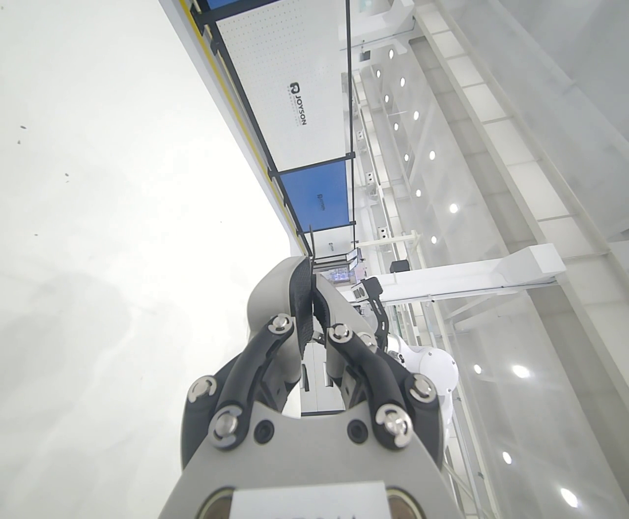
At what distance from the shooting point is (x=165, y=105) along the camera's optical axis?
0.866ft

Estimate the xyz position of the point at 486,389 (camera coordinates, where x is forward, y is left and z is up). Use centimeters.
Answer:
(407.0, -326.3, -213.9)

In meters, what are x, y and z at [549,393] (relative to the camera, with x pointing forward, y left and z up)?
(2.914, -3.269, -1.638)

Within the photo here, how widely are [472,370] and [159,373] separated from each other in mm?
5721

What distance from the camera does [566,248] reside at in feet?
10.09

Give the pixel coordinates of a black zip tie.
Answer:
(311, 241)

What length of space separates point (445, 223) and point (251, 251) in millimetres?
5455

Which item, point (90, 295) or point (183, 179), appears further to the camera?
point (183, 179)

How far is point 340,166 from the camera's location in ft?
8.76

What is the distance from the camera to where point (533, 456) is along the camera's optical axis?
3.03m

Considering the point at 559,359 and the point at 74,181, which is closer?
the point at 74,181

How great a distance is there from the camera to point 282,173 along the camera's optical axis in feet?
9.07

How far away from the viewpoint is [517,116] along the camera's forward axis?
3.62 m

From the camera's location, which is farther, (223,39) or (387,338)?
(223,39)

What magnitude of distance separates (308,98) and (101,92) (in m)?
2.43

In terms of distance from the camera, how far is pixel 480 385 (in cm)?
421.5

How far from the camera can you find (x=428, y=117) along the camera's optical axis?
492.3 centimetres

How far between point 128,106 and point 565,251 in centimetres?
477.9
